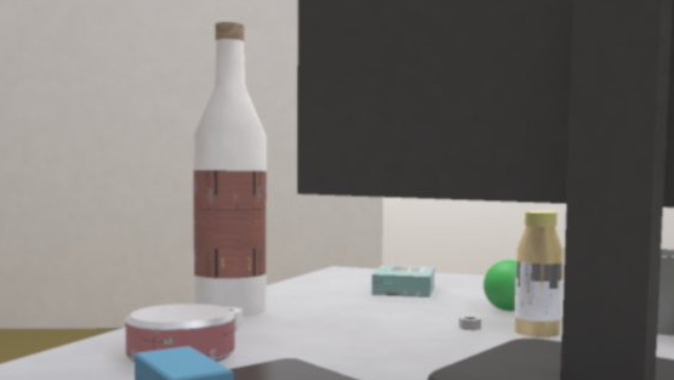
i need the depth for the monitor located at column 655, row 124 42.7 cm
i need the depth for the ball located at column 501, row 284 74.5 cm
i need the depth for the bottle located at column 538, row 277 64.0 cm
